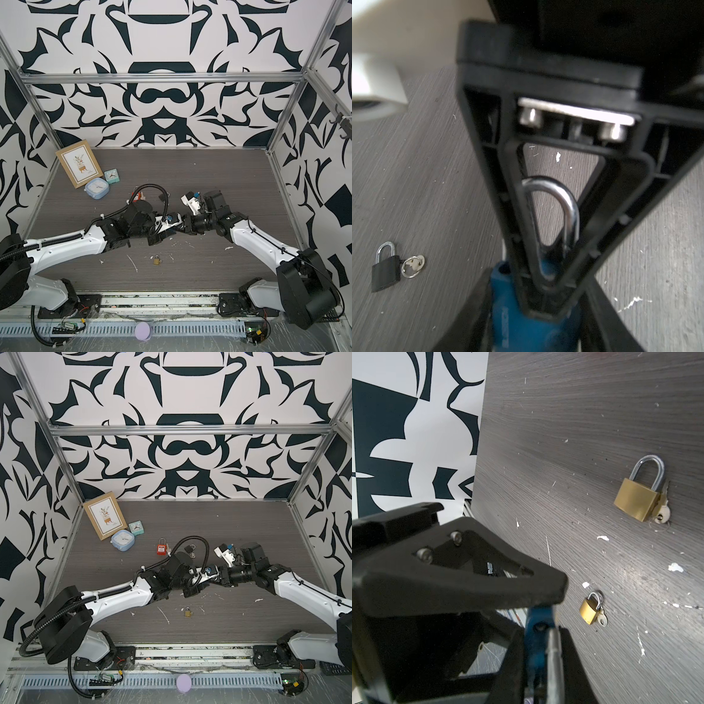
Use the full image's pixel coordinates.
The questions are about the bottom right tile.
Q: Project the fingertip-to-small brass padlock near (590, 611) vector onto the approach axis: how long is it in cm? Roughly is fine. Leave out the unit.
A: 10
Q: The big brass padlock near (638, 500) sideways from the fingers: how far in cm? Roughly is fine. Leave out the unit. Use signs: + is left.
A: -9
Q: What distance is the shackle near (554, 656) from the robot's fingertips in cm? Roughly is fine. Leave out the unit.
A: 3
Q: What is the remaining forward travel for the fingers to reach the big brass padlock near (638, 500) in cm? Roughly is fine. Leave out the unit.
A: 11
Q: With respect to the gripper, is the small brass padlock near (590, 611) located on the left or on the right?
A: right
